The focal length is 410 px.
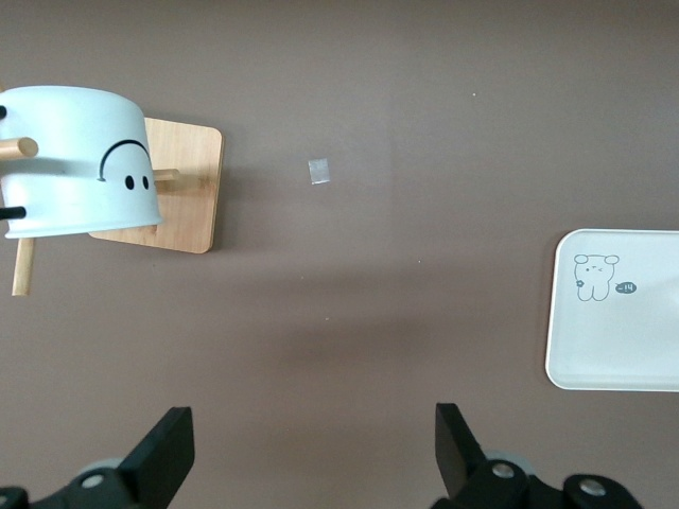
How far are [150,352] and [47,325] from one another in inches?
5.70

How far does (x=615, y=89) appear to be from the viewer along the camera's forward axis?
51.4 cm

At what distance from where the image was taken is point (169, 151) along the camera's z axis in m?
0.52

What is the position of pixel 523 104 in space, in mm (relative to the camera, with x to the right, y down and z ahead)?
(229, -196, 517)

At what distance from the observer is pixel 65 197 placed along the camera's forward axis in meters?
0.25

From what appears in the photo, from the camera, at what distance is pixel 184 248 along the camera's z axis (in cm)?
53.2

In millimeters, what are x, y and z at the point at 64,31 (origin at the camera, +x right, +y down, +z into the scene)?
(-346, -283, 506)

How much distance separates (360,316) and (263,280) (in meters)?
0.14

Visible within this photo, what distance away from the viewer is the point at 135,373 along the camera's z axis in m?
0.56

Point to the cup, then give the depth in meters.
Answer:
[74,159], 0.246 meters

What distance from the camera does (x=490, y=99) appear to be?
516 mm

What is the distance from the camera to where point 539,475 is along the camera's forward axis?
1.913ft

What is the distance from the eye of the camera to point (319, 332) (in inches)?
21.90

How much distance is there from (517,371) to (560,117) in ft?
1.12

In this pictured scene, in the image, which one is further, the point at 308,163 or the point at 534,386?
the point at 534,386

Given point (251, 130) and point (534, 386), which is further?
point (534, 386)

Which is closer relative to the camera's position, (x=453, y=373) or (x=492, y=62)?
(x=492, y=62)

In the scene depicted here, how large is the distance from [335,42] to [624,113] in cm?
37.7
